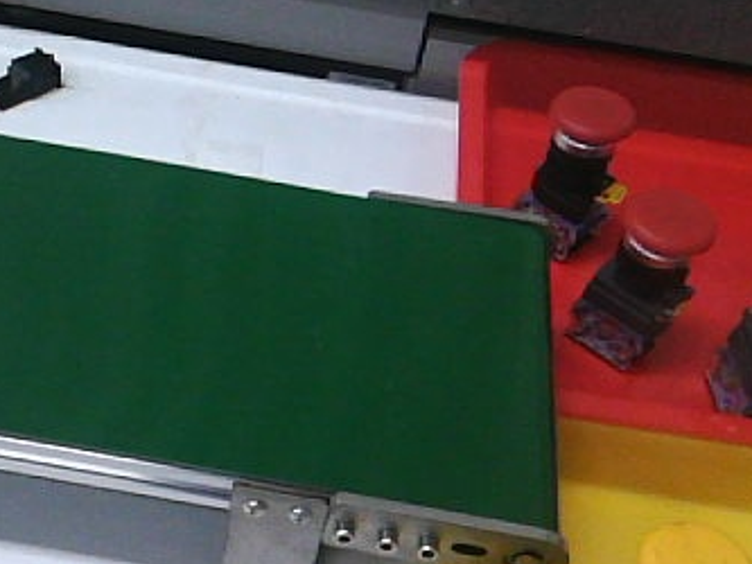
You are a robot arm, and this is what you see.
Would lifting the red button at pixel (592, 116) straight up in the picture leave it on the left side of the image? no
After exchanging the two side halves of this picture, would the left half contain the red button at pixel (592, 116)? yes
